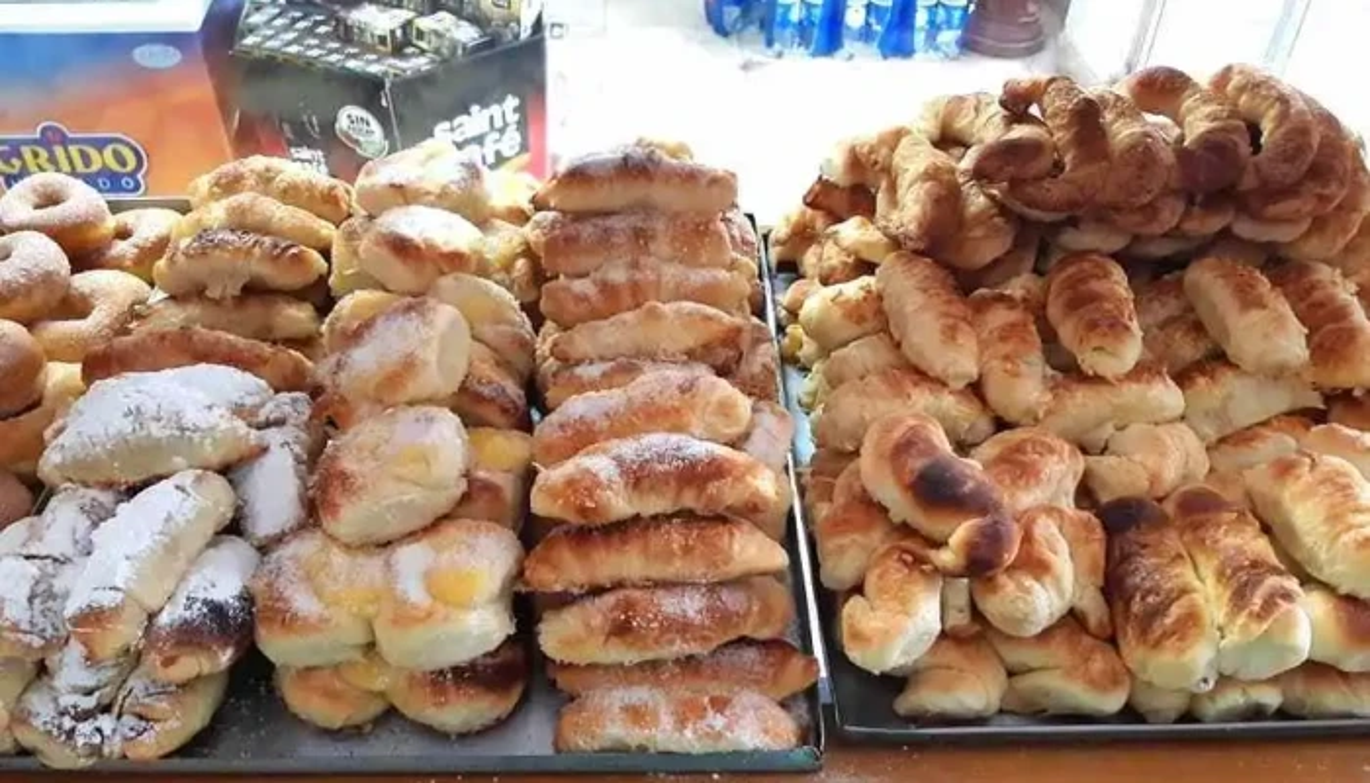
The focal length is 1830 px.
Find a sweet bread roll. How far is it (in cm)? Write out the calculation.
Pixel: (650, 554)
Endpoints: (523, 564), (781, 547)
Size in pixels = √((781 - 523)² + (564 - 547)²) = 259 px
Physical size ≈ 12.3 cm
Depth = focal length × physical size / size in pixels = 1830 × 12.3 / 259 = 86.9 cm
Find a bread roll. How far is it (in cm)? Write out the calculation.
Pixel: (701, 672)
Endpoints: (548, 676), (817, 666)
Size in pixels = √((817 - 548)² + (676 - 666)²) = 269 px
Physical size ≈ 13.0 cm
Depth = focal length × physical size / size in pixels = 1830 × 13.0 / 269 = 88.4 cm
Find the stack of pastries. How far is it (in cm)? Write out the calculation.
Pixel: (658, 464)
Endpoints: (640, 141), (682, 752)
Size in pixels = √((682 - 640)² + (752 - 141)²) = 612 px
Physical size ≈ 29.8 cm
Depth = focal length × physical size / size in pixels = 1830 × 29.8 / 612 = 89.1 cm
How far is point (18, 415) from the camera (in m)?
1.01
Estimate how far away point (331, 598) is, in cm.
87.0
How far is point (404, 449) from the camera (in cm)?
88.7
